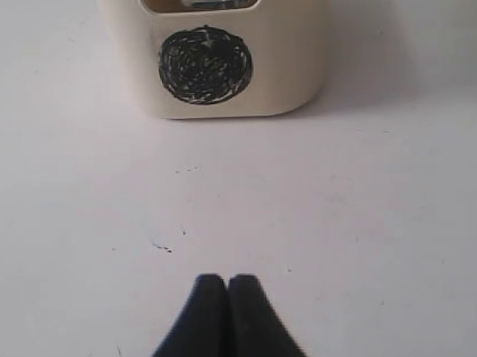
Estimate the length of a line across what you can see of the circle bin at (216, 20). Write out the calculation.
Physical size ≈ 15.5 cm
Edges: (105, 19), (328, 19)
Apparent size = 328 - 105 = 223 px
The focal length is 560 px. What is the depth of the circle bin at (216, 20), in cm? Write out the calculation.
Distance = focal length × physical size / apparent size = 560 × 15.5 / 223 = 38.9 cm
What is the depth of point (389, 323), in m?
0.275
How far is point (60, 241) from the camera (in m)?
0.346
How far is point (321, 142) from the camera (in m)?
0.395
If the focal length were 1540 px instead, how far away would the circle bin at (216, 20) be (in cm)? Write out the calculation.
Distance = focal length × physical size / apparent size = 1540 × 15.5 / 223 = 107.0 cm
